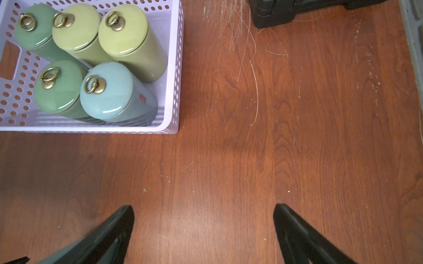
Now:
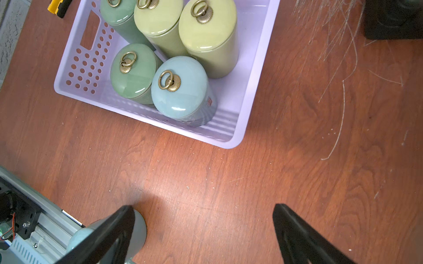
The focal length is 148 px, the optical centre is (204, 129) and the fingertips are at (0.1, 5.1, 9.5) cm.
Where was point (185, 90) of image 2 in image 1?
[112, 90]
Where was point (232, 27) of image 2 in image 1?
[145, 30]
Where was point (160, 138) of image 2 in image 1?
[108, 151]
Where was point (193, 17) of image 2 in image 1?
[108, 26]
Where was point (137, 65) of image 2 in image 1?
[61, 78]
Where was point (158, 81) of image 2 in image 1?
[84, 88]
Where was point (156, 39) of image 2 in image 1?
[81, 54]
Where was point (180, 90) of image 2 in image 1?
[106, 90]
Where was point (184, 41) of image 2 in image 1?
[106, 50]
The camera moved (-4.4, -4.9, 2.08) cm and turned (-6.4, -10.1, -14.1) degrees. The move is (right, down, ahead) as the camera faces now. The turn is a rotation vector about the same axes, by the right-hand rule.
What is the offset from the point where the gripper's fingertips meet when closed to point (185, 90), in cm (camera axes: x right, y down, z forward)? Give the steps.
In image 1: (112, 90)
Lens distortion: small
Corrected for the turn = (112, 90) rotated by (6.4, 10.1, 14.1) degrees = (155, 58)
Disparity in y = 58 − 90 = -32 px
Pixels from centre = 58 − 129 = -71 px
Depth = (focal length × move down − pixels from centre × move ahead) ÷ disparity = (148 × (-4.9) − (-71) × 2.08) ÷ (-32) = (-725.2 − (-147.68)) ÷ (-32) = -577.52 ÷ (-32) = 18.0 cm
Right of the camera ≈ -2.3 cm
Down from the camera ≈ -4.5 cm
From the fingertips = (right, down, depth) − fingertips = (-2.3, -4.5, 18.0) − (0.1, 5.1, 9.5) = (-2.4, -9.6, 8.5) cm
Between the fingers? no
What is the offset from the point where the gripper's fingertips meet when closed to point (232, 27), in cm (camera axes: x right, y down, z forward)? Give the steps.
In image 1: (145, 30)
Lens distortion: small
Corrected for the turn = (145, 30) rotated by (6.4, 10.1, 14.1) degrees = (198, 0)
Disparity in x = 198 − 232 = -34 px
Pixels from centre = 198 − 204 = -6 px
Depth = (focal length × move right − pixels from centre × move ahead) ÷ disparity = (148 × (-4.4) − (-6) × 2.08) ÷ (-34) = (-651.2 − (-12.48)) ÷ (-34) = -638.72 ÷ (-34) = 18.8 cm
Right of the camera ≈ 3.5 cm
Down from the camera ≈ -12.2 cm
From the fingertips = (right, down, depth) − fingertips = (3.5, -12.2, 18.8) − (0.1, 5.1, 9.5) = (3.4, -17.3, 9.3) cm
Between the fingers? no
